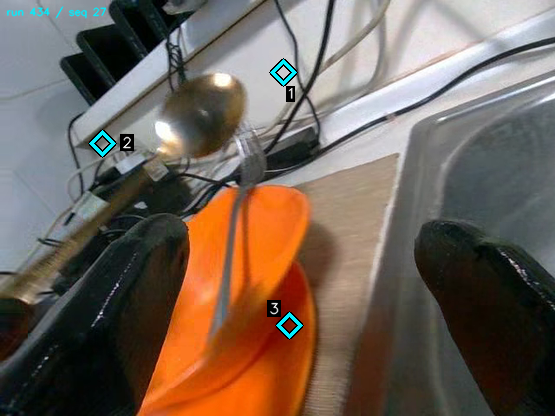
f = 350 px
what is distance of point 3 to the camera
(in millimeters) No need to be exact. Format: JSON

{"answer_mm": 197}

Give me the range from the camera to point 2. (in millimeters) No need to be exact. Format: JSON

{"answer_mm": 721}

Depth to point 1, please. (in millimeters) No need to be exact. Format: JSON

{"answer_mm": 474}

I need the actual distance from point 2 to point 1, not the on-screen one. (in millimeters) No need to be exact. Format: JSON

{"answer_mm": 452}

